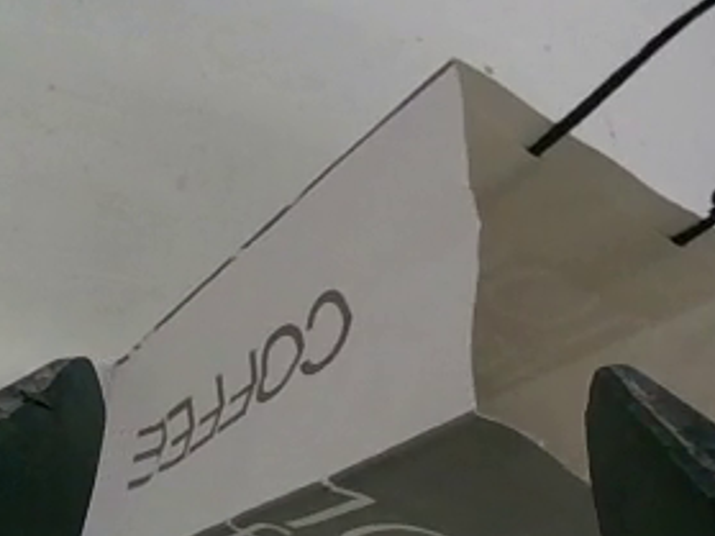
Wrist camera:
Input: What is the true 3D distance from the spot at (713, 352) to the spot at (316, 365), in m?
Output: 0.124 m
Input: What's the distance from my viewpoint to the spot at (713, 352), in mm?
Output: 301 mm
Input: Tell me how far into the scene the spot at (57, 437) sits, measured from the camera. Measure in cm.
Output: 13.3 cm
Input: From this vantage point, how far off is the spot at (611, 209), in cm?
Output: 28.0 cm
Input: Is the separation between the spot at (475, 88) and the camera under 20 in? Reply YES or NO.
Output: YES
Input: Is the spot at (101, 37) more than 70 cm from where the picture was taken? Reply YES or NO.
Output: NO
